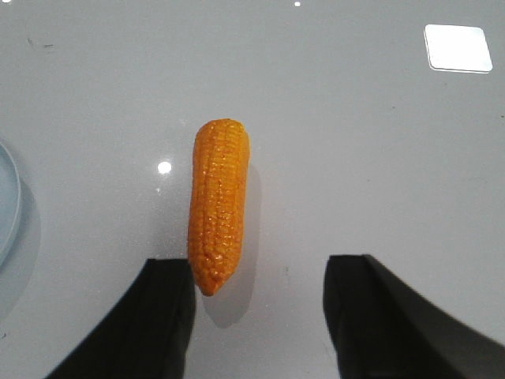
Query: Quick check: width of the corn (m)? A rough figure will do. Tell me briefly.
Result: My estimate is 0.04m.
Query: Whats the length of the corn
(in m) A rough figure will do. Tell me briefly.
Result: It comes to about 0.13m.
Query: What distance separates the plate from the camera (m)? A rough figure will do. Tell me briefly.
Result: Maybe 0.32m.
